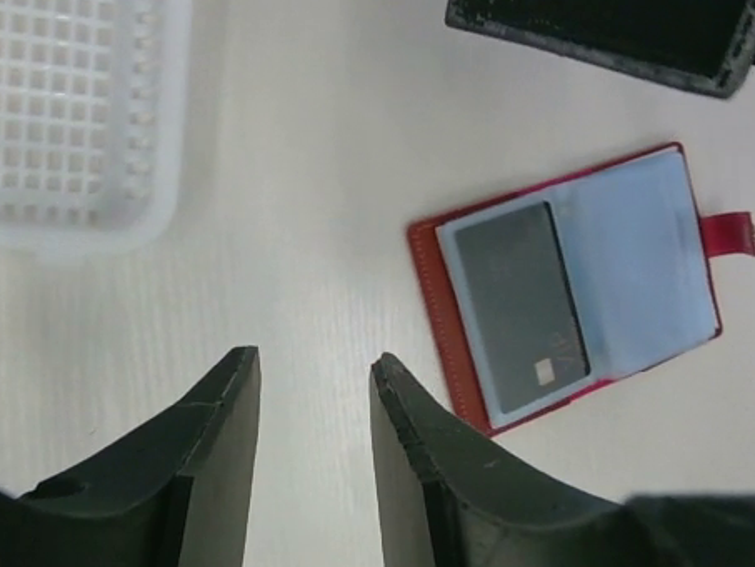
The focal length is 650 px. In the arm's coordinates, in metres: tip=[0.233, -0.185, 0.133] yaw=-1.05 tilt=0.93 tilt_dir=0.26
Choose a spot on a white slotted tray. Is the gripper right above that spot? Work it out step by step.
White slotted tray: pixel (0, 39)
Going straight down, the gripper lands at: (218, 339)
Offset right in the picture ≈ -0.081 m
Offset up in the picture ≈ 0.111 m
Picture right, in the arm's axes = (cos(yaw), sin(yaw)) = (cos(-1.05), sin(-1.05)) = (0.498, -0.867)
Picture up, in the arm's axes = (-sin(yaw), cos(yaw)) = (0.867, 0.498)
Move = offset right * picture right + offset up * picture up = -0.081 * (0.498, -0.867) + 0.111 * (0.867, 0.498) = (0.056, 0.126) m
New position = tip + move = (0.233, -0.185) + (0.056, 0.126) = (0.289, -0.059) m
Length of the move = sqrt(0.056^2 + 0.126^2) = 0.138 m
Lined up (within 0.02 m)? 0.138 >= 0.02, so no
